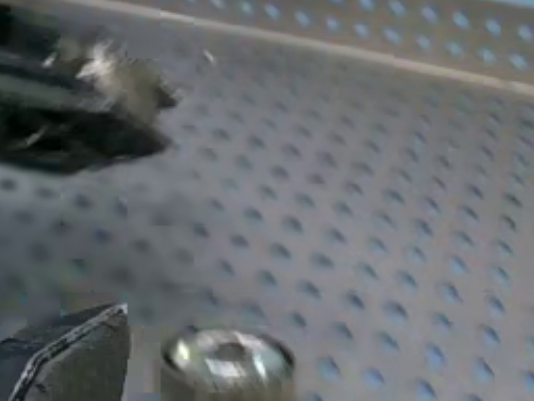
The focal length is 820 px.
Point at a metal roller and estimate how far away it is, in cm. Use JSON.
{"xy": [228, 379], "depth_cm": 20.1}
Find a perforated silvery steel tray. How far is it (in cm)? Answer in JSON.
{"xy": [478, 201], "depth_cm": 29.9}
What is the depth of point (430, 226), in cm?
28.6
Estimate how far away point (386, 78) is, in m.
0.36
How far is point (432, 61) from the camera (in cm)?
37.4
